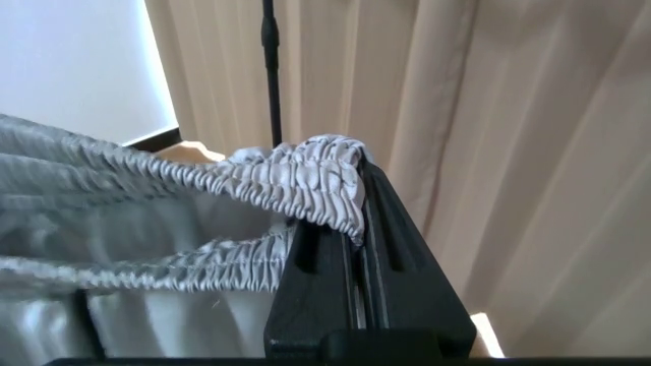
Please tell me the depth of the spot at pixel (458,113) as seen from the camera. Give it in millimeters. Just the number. 649
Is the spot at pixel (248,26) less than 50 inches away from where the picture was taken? yep
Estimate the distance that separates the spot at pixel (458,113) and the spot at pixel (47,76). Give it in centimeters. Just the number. 156.4
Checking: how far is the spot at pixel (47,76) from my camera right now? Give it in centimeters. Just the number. 130.5
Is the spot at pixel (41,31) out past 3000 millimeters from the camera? nope
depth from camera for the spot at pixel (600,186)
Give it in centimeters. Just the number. 53.5
